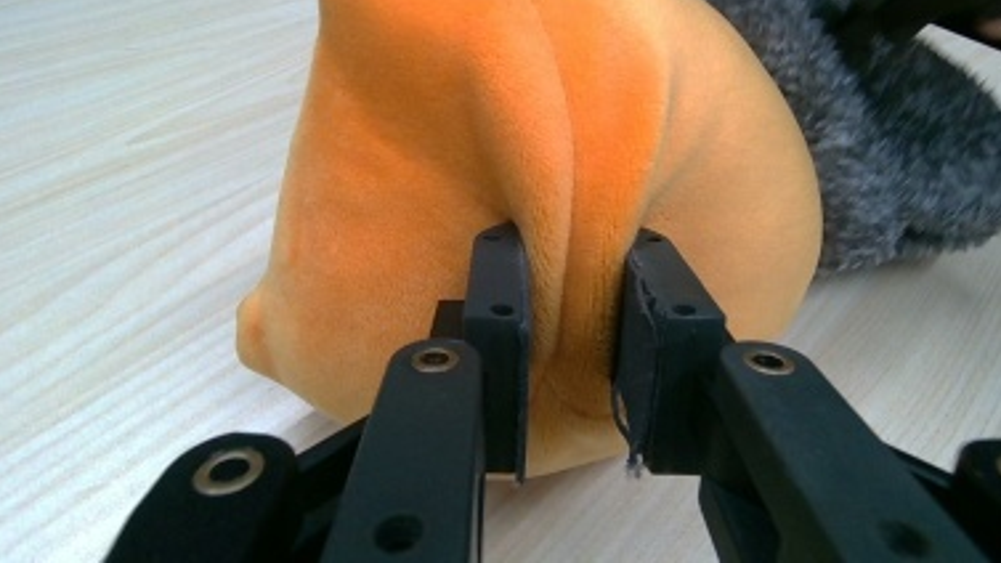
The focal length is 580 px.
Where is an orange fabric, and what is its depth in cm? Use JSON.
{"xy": [572, 256], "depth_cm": 9.7}
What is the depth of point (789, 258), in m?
0.124
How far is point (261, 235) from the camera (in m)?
0.209
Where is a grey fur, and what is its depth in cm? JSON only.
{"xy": [885, 126], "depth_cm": 16.9}
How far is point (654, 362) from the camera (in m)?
0.078
